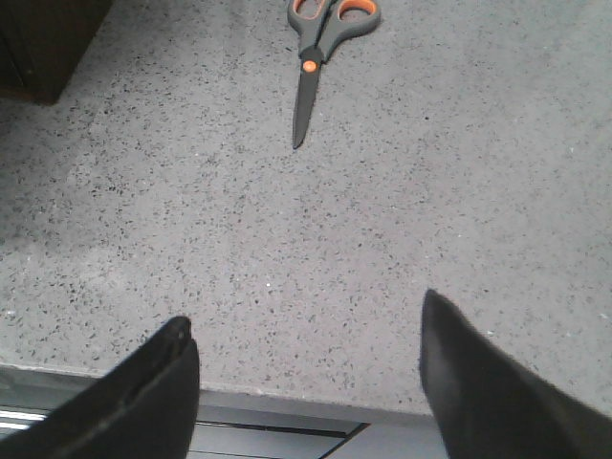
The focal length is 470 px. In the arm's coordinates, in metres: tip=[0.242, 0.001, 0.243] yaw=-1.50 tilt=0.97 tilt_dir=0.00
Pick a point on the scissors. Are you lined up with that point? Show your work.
Scissors: at (321, 31)
Where the gripper would land, going straight down: (285, 446)
Gap right in the picture: about 0.026 m
Gap up in the picture: about 0.319 m
Picture right, in the arm's axes = (cos(yaw), sin(yaw)) = (cos(-1.50), sin(-1.50)) = (0.071, -0.997)
Picture up, in the arm's axes = (-sin(yaw), cos(yaw)) = (0.997, 0.071)
Move = gap right * picture right + gap up * picture up = 0.026 * (0.071, -0.997) + 0.319 * (0.997, 0.071) = (0.320, -0.003) m
Goal = tip + move = (0.242, 0.001) + (0.320, -0.003) = (0.562, -0.002) m
Length of the move = sqrt(0.320^2 + (-0.003)^2) = 0.320 m
Lined up (within 0.02 m)? 0.320 >= 0.02, so no
